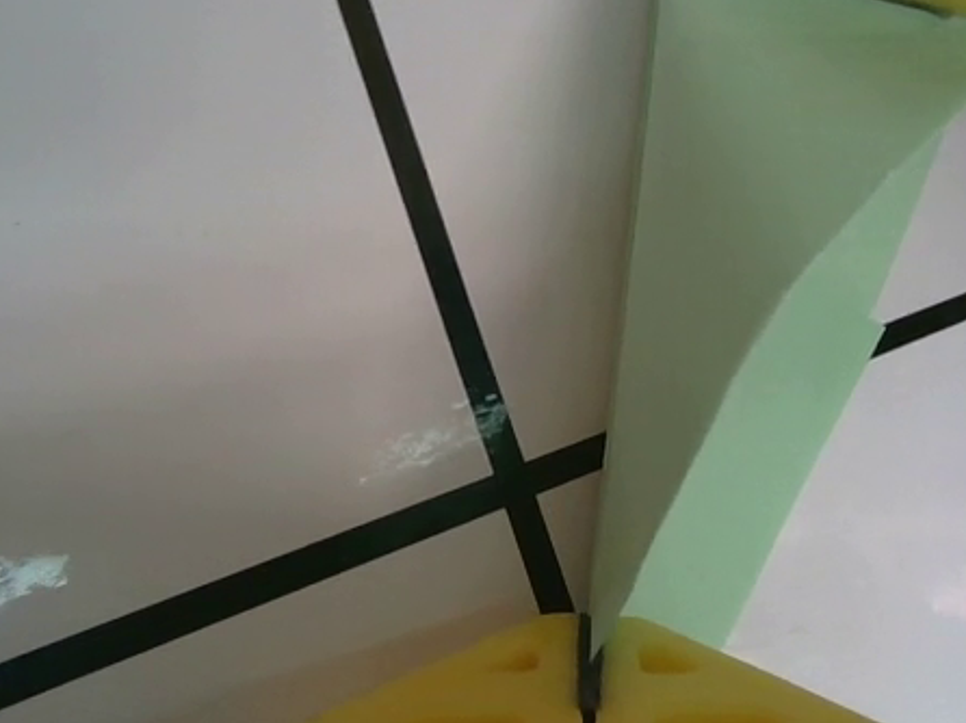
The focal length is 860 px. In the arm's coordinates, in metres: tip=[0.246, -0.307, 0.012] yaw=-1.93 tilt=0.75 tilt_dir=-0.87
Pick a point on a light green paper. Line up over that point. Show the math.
Light green paper: at (806, 98)
Spot straight below the gripper: (571, 650)
Error right in the image ≈ 0.018 m
Error up in the image ≈ 0.061 m
Image right, in the arm's axes = (cos(yaw), sin(yaw)) = (cos(-1.93), sin(-1.93)) = (-0.352, -0.936)
Image up, in the arm's axes = (-sin(yaw), cos(yaw)) = (0.936, -0.352)
Move = error right × image right + error up × image up = 0.018 × (-0.352, -0.936) + 0.061 × (0.936, -0.352) = (0.051, -0.038) m
New position = tip + move = (0.246, -0.307) + (0.051, -0.038) = (0.297, -0.345) m
Length of the move = √(0.051² + (-0.038)²) = 0.064 m
Lined up before moving (within 0.02 m)? 0.064 ≥ 0.02, so no
